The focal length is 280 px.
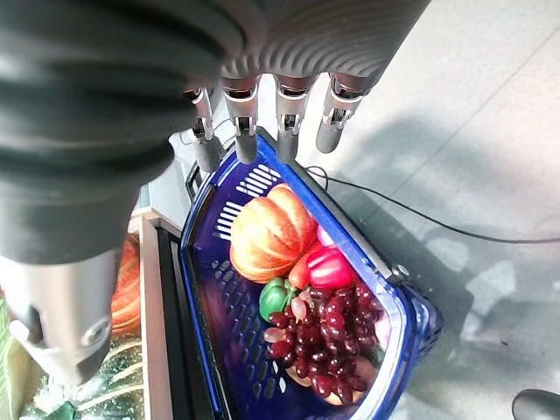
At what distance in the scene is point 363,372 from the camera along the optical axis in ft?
1.257

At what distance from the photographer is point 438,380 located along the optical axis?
0.555 m

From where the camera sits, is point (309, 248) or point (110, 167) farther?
point (309, 248)

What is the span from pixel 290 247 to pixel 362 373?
22.7cm

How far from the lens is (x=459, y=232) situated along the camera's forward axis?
1.934 feet

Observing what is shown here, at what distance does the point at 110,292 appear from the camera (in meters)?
0.068

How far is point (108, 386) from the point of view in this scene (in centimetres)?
36.5

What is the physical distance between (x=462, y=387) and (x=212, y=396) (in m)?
0.478

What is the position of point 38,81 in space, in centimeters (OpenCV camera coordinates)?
(-3.5, -2.2, 4.3)

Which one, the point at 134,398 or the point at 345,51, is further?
the point at 134,398

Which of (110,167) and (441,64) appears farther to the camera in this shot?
(441,64)

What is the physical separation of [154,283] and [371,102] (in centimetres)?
79.0

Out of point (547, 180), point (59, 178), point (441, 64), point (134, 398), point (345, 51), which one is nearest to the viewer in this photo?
point (59, 178)

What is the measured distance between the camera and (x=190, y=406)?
0.370m

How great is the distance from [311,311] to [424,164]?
505 mm

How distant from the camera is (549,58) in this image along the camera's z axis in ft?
1.879

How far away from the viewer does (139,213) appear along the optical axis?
528 millimetres

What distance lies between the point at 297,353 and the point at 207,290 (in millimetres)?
197

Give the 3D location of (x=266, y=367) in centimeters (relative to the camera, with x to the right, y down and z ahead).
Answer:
(0.1, 22.8, 44.4)

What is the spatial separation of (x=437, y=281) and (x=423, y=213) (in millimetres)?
155

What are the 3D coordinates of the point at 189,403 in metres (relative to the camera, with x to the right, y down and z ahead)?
(-0.102, 0.239, 0.371)

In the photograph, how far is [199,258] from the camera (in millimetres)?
564

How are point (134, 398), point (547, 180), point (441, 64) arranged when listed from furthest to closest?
point (441, 64) → point (547, 180) → point (134, 398)
